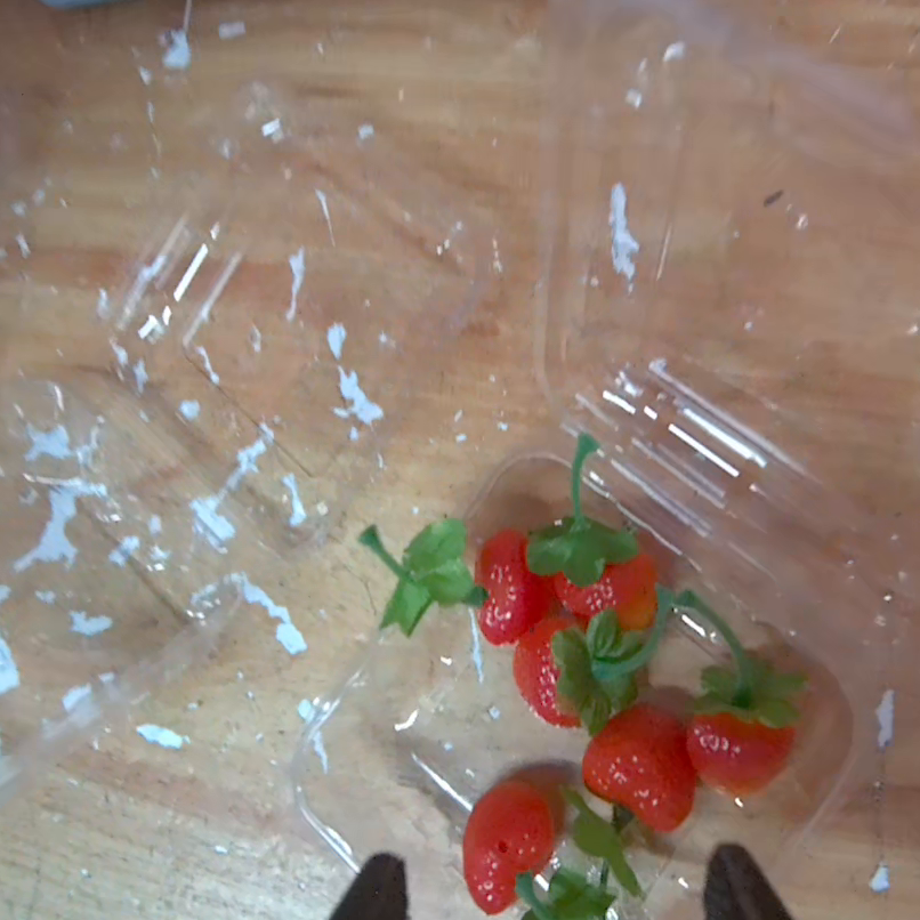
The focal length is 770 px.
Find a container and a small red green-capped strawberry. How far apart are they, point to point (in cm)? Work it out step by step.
Container: pixel (908, 389), depth ~ 20.0 cm
Small red green-capped strawberry: pixel (519, 594), depth ~ 18.9 cm
Offset in the image plane ~ 11.1 cm
Depth offset = 20.0 - 18.9 = 1.1 cm
Straight-line distance = sqrt(offset in the image plane**2 + depth offset**2) = sqrt(11.1**2 + 1.1**2) = 11.2 cm
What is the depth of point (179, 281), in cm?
24.7
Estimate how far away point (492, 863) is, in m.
0.180
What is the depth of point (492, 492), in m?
0.214
